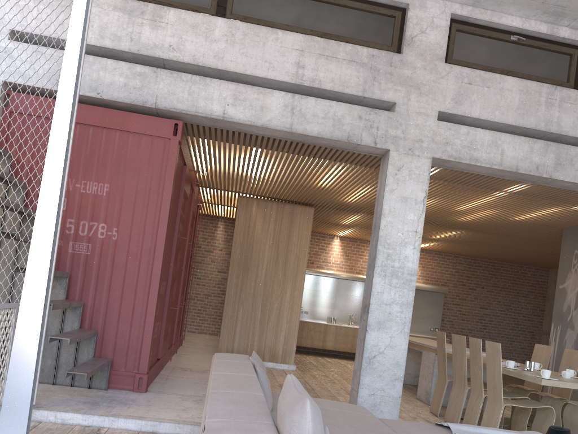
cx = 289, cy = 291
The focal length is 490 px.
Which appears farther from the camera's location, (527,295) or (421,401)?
(527,295)

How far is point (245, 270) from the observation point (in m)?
9.49

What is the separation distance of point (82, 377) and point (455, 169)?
200 inches

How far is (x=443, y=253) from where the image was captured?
14.2m

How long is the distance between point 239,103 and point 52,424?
3.83m

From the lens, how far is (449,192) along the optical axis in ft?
24.4

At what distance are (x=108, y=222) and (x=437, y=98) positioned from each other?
4089 mm

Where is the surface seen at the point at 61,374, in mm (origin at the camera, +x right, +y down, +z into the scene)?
(-2467, 895, 5361)

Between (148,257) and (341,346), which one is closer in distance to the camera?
(148,257)

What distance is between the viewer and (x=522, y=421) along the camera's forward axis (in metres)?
6.00

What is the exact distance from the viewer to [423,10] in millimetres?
5865

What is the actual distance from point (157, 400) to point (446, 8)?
5624 millimetres

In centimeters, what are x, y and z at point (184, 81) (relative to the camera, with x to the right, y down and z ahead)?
(-117, -234, 551)

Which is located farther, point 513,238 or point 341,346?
point 341,346

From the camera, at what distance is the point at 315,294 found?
1329 cm

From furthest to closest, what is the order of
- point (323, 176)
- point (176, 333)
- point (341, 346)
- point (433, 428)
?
1. point (341, 346)
2. point (176, 333)
3. point (323, 176)
4. point (433, 428)

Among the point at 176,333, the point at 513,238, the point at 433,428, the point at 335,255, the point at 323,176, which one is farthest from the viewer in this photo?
the point at 335,255

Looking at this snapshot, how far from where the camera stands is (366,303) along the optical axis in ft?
19.5

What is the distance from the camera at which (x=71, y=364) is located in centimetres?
537

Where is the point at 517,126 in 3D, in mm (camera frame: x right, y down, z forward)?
(2791, -2014, 6036)

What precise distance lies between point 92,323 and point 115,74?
9.01 ft

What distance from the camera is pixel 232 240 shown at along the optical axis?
1341cm

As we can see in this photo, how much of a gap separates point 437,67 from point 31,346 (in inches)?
225
